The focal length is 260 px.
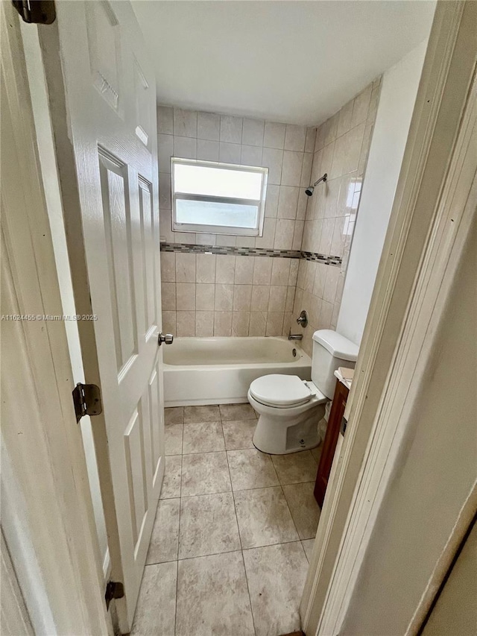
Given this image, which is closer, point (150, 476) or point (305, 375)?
point (150, 476)

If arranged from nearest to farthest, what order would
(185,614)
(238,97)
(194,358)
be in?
1. (185,614)
2. (238,97)
3. (194,358)

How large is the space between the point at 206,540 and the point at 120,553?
2.04ft

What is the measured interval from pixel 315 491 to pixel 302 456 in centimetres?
31

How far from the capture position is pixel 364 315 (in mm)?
1602

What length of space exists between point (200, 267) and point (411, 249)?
6.91 feet

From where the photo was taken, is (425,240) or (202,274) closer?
(425,240)

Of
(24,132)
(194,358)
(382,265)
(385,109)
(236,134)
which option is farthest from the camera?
(194,358)

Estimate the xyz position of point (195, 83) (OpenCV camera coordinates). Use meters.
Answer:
(-0.29, -1.60, 1.76)

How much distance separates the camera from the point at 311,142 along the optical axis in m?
2.31

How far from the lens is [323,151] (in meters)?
2.16

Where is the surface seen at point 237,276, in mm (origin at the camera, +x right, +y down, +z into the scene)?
(-11, -406, 2551)

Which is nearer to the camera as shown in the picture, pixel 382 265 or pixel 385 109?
pixel 382 265

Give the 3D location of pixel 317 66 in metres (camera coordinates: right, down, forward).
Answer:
(0.45, -1.44, 1.47)

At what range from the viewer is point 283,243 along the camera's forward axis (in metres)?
2.53

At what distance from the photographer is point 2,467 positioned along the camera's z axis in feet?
1.24

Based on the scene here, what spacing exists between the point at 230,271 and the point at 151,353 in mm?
1593

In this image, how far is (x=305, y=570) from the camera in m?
1.15

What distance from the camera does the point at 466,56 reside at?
1.36ft

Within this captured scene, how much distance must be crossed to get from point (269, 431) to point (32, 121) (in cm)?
179

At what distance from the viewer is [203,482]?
4.98ft

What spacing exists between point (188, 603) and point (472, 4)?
1.83 metres

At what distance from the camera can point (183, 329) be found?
8.63ft
